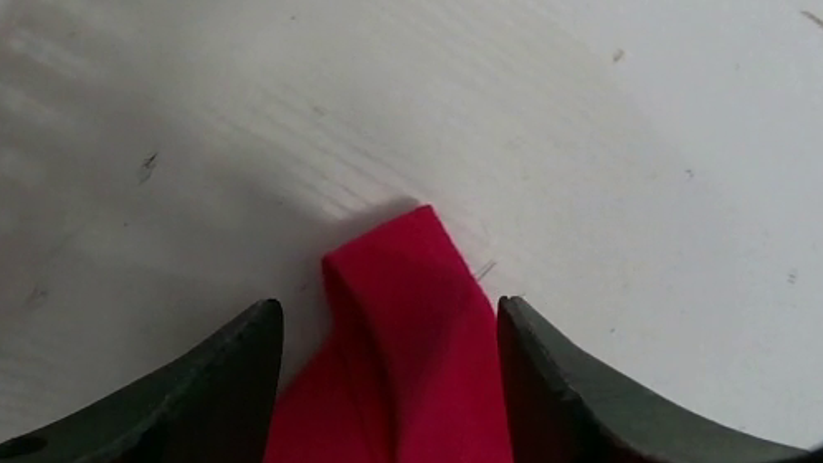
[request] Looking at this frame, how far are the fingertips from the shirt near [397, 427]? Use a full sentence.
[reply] From the fingertips, the distance to the shirt near [397, 427] comes to 3.5 centimeters.
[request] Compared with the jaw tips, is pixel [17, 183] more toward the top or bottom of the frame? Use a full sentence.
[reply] Pixel [17, 183] is nearer the top of the frame than the jaw tips.
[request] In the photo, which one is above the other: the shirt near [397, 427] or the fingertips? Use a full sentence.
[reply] In the photo, the fingertips are above the shirt near [397, 427].
